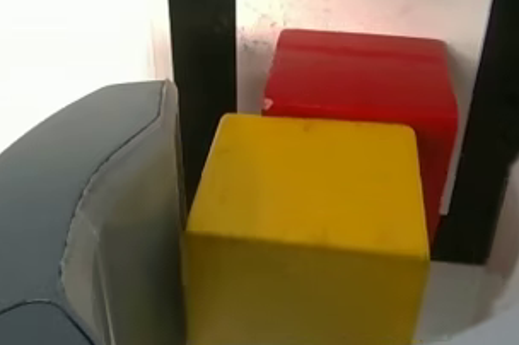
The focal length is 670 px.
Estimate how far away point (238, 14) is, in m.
0.175
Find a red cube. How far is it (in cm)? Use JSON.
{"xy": [332, 76], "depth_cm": 15.0}
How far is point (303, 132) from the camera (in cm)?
13.2
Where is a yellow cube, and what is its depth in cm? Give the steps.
Pixel: (304, 233)
Opposite edges: (187, 232), (426, 238)
Size in the image = sqrt((426 - 187)**2 + (238 - 232)**2) = 239 px
Physical size ~ 3.9 cm
Distance from the camera = focal length * physical size / size in the image = 670 * 3.9 / 239 = 10.9 cm
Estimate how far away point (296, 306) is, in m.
0.116
